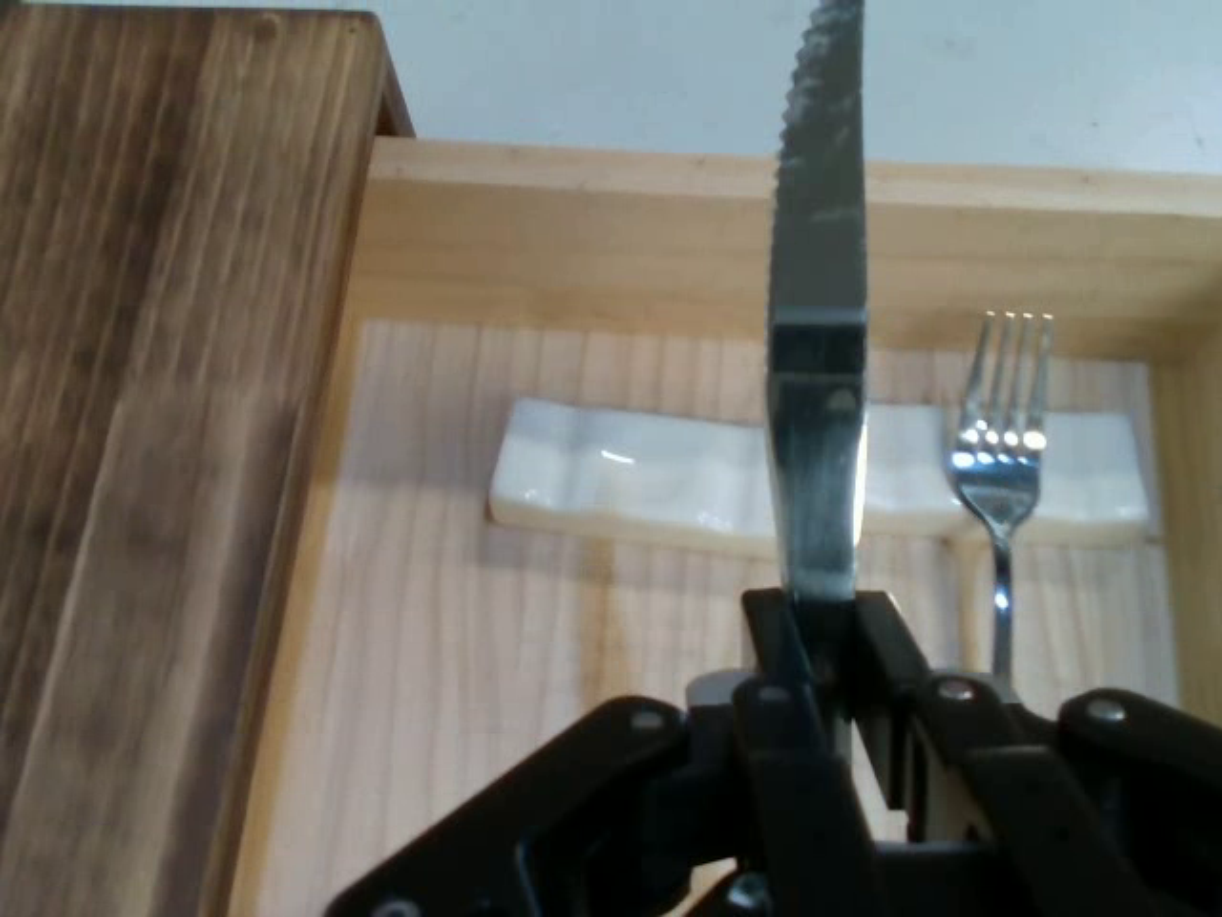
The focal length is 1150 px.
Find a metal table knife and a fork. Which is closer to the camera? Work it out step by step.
Metal table knife: pixel (816, 281), depth ~ 14.7 cm
Fork: pixel (999, 444), depth ~ 37.8 cm
Compare the depths: 14.7 < 37.8
Answer: metal table knife
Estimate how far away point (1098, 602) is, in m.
0.386
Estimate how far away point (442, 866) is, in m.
0.107
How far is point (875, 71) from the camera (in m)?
0.508
